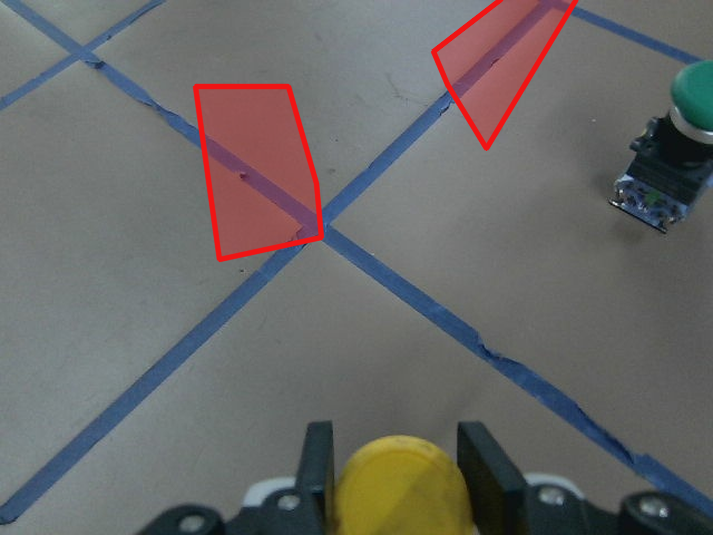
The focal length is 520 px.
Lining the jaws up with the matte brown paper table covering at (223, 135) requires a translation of 3.8 in to the left and 4.8 in up.
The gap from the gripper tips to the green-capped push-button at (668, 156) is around 7.3 in.
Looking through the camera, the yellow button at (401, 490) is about 5.5 in away.
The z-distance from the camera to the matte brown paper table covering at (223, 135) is 12.7 in.
